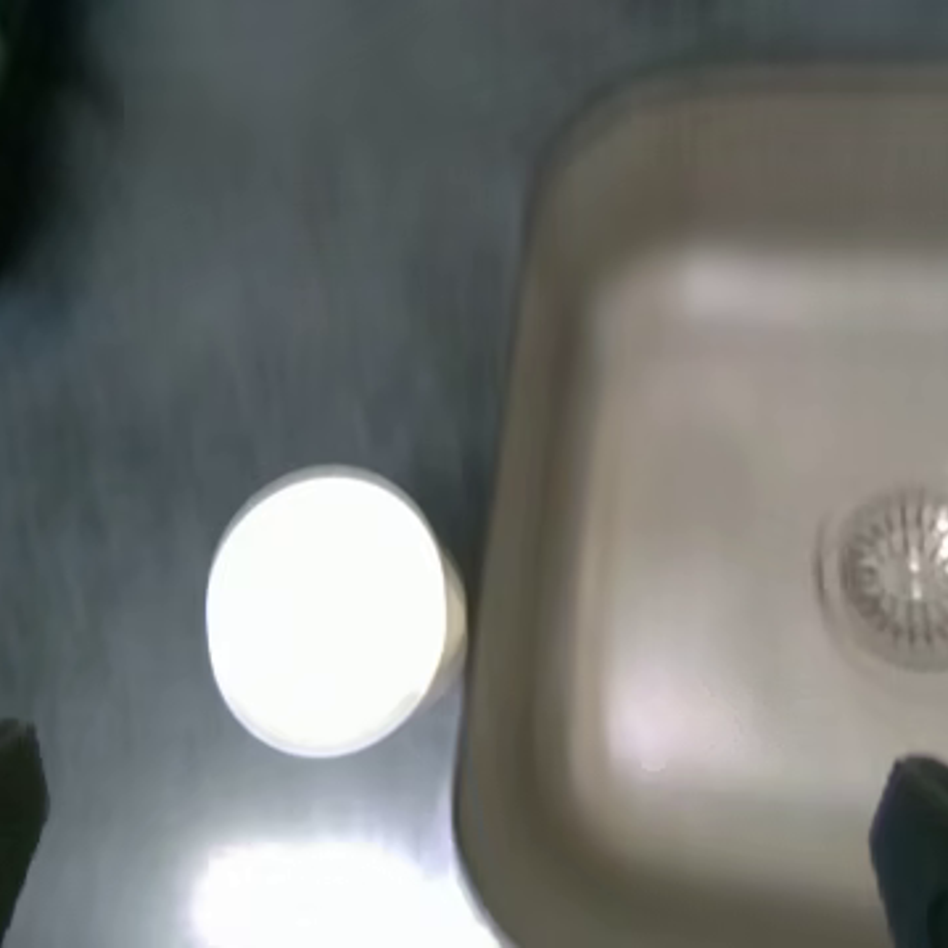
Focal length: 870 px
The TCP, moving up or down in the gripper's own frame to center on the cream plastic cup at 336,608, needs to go 8.3 cm down.
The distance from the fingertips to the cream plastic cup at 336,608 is 17.1 cm.
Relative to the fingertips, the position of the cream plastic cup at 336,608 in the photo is higher.
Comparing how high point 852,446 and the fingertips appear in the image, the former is higher.
